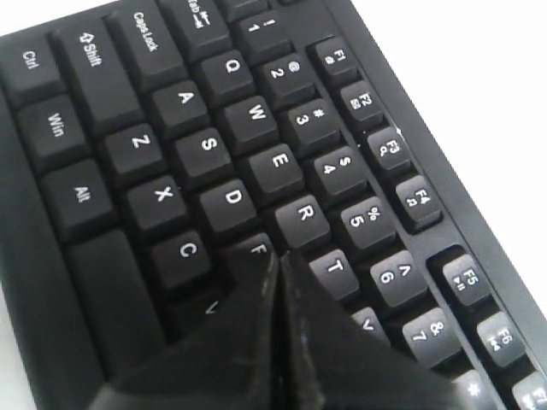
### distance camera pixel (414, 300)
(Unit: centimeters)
About 12.8 cm.

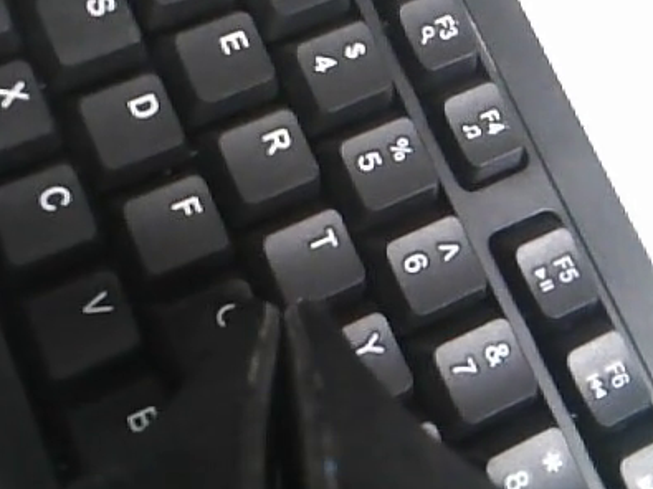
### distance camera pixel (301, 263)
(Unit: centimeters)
About 13.5 cm.

